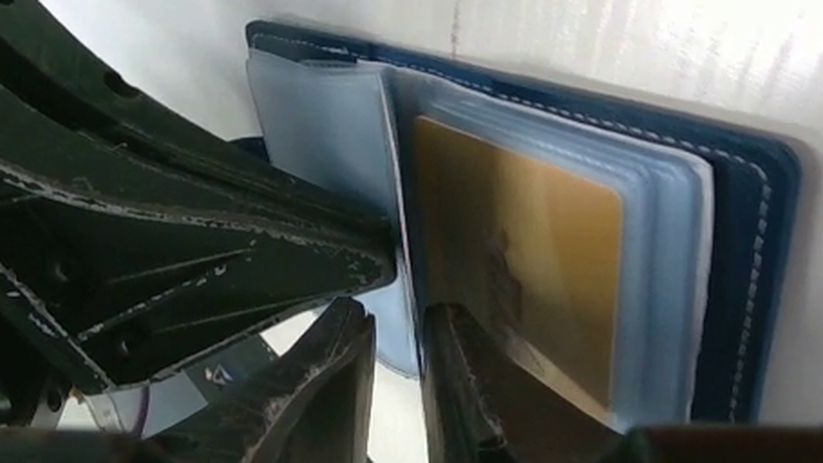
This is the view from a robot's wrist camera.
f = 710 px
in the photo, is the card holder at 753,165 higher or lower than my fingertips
higher

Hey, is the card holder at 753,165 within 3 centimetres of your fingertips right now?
no

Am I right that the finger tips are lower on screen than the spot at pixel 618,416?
no

